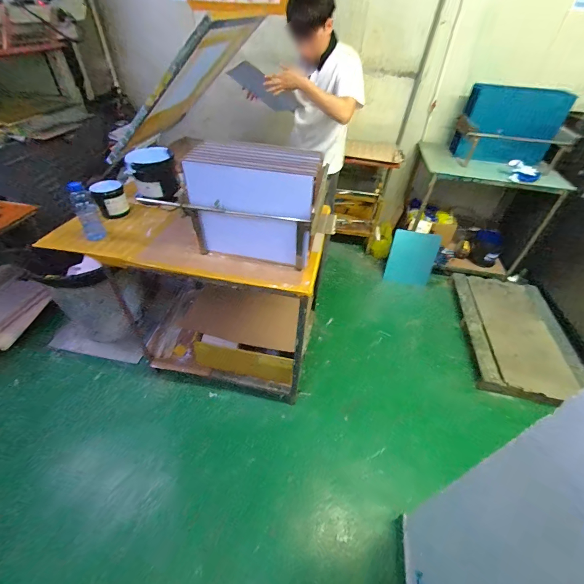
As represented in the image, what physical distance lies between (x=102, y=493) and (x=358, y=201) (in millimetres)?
2393

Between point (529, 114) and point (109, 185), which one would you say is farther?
point (529, 114)

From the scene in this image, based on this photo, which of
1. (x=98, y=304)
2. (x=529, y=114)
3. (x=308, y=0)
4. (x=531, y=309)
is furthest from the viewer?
(x=531, y=309)

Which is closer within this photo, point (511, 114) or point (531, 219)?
point (511, 114)

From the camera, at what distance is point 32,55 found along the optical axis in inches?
69.40

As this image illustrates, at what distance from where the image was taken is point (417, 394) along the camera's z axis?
5.438ft

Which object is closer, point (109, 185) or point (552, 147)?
point (109, 185)

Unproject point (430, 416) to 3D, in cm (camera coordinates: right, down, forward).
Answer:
(69.8, 62.7, 152.8)

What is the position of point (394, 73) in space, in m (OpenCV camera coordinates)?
(0.742, -1.576, 2.197)

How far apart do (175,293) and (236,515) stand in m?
1.177

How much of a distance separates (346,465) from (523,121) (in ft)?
7.376

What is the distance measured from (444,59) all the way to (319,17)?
3.951 feet

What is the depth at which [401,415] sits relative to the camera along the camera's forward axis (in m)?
1.561

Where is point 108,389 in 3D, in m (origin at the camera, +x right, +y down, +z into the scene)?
(-0.961, 0.508, 1.593)

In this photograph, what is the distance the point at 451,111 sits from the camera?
7.455 ft

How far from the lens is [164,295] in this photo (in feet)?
5.903

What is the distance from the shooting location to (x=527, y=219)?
2106mm

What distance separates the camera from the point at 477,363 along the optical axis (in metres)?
1.778

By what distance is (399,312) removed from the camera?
7.215 feet

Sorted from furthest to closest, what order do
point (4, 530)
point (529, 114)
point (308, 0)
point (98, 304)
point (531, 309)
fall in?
point (531, 309) > point (529, 114) > point (98, 304) > point (308, 0) > point (4, 530)

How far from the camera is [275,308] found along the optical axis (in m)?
2.125

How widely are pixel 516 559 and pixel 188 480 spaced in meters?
1.228

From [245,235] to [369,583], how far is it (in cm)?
135.5
